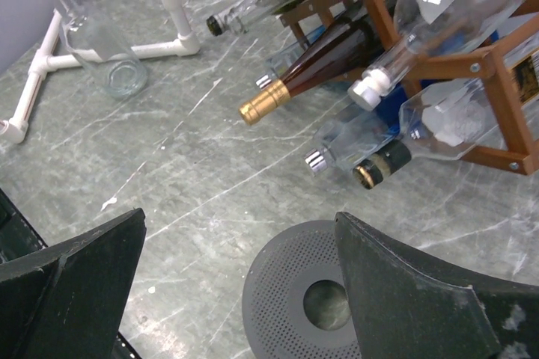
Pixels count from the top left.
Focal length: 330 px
Q1. in this photo, which way does the wine bottle at [443, 28] have to slide to end up at the grey perforated disc at [296, 262]: right or left?
A1. left

Q2. Which direction should the gripper move sideways to give the wine rack at [480, 63] a wide berth?
A2. left

Q3. is the grey perforated disc at [296, 262] farther from the camera than the wine rack at [480, 63] or closer? one word please
A3. farther

